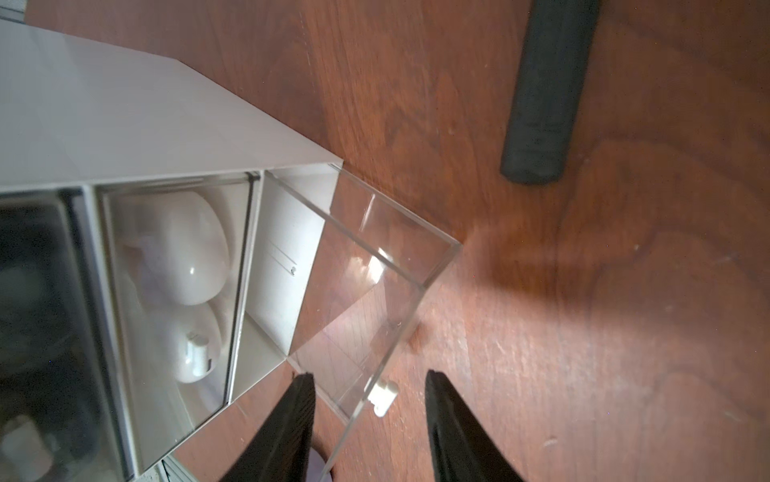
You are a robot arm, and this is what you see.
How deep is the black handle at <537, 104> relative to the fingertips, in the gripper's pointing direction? roughly 3.0 cm
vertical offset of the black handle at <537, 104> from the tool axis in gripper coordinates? up 8.5 cm
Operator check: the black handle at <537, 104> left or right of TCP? right
